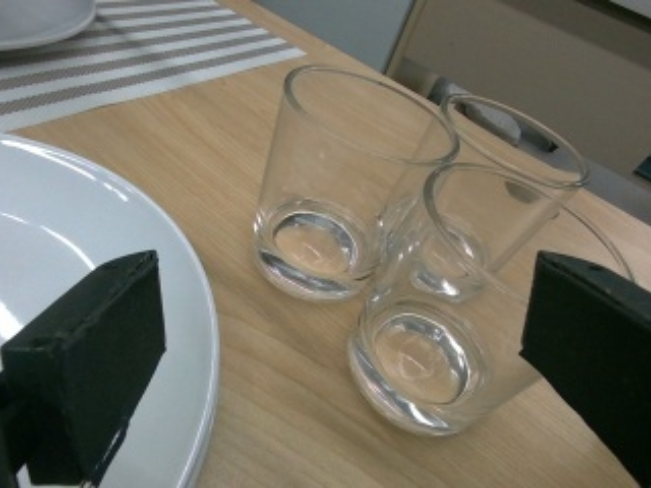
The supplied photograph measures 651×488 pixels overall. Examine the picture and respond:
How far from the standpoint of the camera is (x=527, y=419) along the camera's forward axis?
0.201 meters

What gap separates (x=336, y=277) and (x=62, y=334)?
14.9cm

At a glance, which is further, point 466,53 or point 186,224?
point 466,53

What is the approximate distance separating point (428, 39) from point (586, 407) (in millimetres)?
1520

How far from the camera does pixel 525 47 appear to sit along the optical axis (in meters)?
1.276

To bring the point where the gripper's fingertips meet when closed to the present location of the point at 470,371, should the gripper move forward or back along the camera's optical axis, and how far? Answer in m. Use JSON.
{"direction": "forward", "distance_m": 0.033}

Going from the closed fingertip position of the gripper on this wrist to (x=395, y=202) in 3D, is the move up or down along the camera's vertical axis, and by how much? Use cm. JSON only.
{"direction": "up", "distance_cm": 2.2}

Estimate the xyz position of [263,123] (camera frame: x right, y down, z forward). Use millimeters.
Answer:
(-44, -86, 312)

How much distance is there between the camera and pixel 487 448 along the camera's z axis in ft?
0.601

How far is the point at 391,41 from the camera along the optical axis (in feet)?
4.728

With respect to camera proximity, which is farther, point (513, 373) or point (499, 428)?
point (499, 428)

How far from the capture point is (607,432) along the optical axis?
0.077m

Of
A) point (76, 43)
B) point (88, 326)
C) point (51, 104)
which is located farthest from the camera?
point (76, 43)

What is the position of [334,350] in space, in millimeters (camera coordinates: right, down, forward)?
(4, 46, 193)

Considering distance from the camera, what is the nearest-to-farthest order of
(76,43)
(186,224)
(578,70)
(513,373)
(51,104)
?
(513,373) → (186,224) → (51,104) → (76,43) → (578,70)

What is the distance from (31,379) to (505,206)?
6.50 inches

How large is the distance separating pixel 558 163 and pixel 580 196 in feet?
0.693

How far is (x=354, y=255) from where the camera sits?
0.191 m

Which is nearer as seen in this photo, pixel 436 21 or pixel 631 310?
pixel 631 310

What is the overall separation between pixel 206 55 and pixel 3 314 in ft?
0.905

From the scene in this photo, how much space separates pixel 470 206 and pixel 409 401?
8.0cm

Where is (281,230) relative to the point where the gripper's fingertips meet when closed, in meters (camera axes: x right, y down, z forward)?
(-0.023, -0.012, 0.078)

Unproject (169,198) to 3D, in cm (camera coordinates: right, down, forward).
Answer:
(-8.1, -2.4, 22.6)

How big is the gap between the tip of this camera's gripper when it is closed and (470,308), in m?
0.044

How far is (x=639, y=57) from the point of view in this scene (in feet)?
3.772

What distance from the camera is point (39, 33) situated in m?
0.285

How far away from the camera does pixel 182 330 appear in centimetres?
15.5
